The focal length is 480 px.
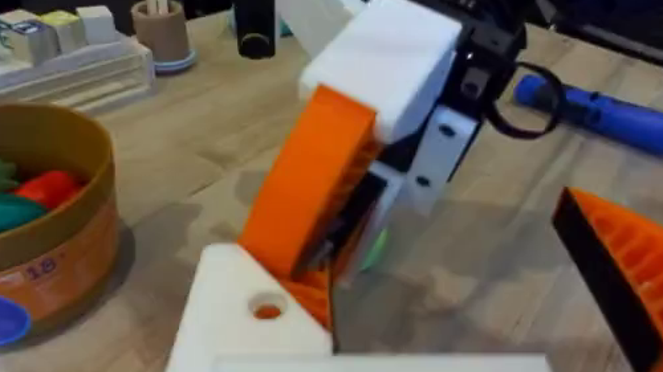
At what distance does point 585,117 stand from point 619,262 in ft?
1.694

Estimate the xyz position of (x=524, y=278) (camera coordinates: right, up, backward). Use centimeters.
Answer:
(15.5, -7.5, -38.9)

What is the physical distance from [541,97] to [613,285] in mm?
525

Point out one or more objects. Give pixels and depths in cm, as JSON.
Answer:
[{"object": "empty holder", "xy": [162, 39], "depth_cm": 55.9}]

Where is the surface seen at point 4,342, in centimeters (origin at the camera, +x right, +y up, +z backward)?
(-19.3, -9.2, -28.4)

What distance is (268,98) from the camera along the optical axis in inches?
22.34

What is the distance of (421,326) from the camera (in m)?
0.342

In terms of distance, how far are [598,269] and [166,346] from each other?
259mm

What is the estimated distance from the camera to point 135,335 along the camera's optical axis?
1.017ft

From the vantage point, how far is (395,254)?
0.394 metres

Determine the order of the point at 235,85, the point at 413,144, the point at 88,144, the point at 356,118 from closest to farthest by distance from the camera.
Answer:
the point at 356,118 < the point at 413,144 < the point at 88,144 < the point at 235,85

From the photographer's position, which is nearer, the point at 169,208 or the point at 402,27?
the point at 402,27

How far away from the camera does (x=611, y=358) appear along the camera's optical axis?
0.339m

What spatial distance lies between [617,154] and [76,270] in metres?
0.561

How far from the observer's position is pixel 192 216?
0.401 metres

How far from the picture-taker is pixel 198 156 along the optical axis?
46.5 cm

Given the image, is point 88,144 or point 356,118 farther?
point 88,144

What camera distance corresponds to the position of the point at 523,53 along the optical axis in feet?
2.538
